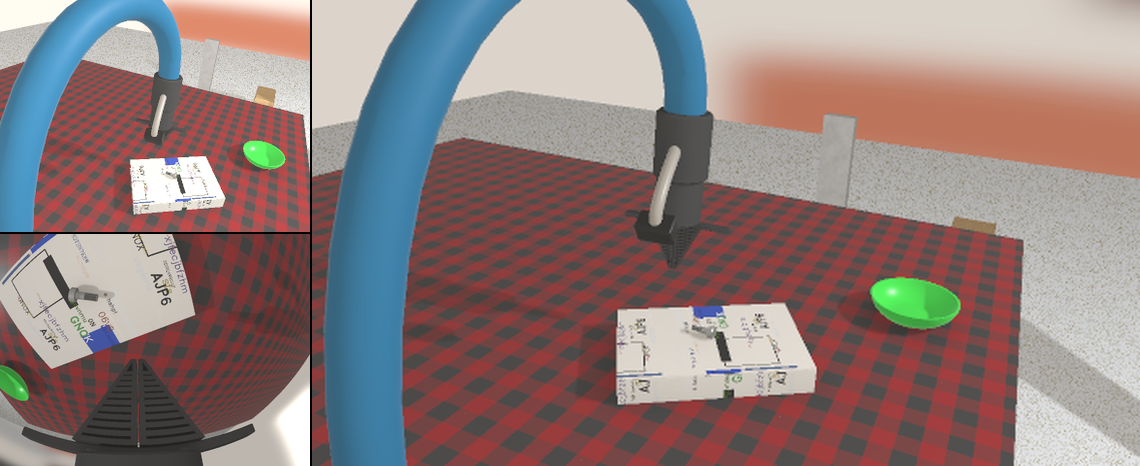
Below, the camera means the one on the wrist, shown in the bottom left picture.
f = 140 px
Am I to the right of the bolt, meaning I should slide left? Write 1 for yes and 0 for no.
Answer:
1
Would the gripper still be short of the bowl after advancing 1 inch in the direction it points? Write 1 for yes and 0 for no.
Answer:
1
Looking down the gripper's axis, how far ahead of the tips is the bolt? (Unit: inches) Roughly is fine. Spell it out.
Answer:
two inches
